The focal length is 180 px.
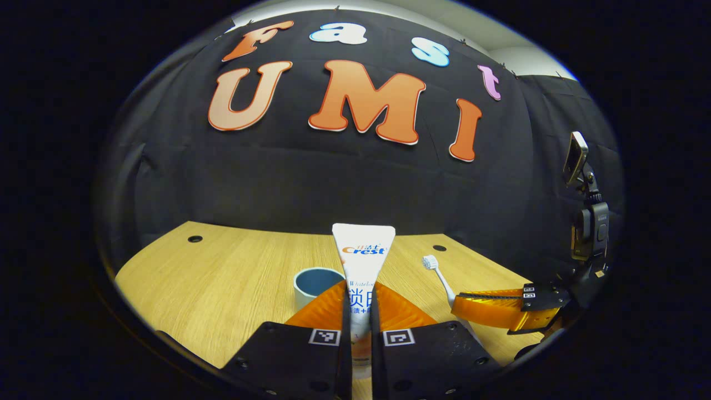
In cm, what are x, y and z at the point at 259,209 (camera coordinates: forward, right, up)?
(58.0, -34.7, -2.1)

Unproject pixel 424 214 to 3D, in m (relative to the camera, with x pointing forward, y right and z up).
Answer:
(0.739, 0.306, -0.051)

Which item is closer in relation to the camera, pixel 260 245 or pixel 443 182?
pixel 260 245

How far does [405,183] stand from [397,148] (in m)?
0.158

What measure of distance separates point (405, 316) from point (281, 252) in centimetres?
46.3

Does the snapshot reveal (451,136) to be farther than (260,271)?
Yes

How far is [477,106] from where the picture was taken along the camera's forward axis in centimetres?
51.1

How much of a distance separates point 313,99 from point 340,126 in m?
0.148

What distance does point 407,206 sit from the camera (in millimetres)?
704

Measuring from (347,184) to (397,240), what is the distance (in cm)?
32.3

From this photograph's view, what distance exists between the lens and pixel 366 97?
0.505 m

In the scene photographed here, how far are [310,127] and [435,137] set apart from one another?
1.538 ft

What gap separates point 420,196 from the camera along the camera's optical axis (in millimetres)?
698

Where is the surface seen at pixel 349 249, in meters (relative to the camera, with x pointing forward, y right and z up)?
(0.139, -0.004, -0.041)

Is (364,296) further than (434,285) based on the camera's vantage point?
No

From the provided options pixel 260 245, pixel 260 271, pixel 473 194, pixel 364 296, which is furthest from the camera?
pixel 473 194

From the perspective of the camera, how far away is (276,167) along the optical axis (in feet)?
1.781

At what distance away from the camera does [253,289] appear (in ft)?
0.911

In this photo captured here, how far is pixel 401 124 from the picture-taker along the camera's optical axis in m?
0.563

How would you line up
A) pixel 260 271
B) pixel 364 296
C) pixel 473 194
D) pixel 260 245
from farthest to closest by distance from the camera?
pixel 473 194 > pixel 260 245 > pixel 260 271 > pixel 364 296

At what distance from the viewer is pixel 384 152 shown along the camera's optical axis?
0.599 m

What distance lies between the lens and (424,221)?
2.470ft

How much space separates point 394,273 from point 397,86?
0.705 m
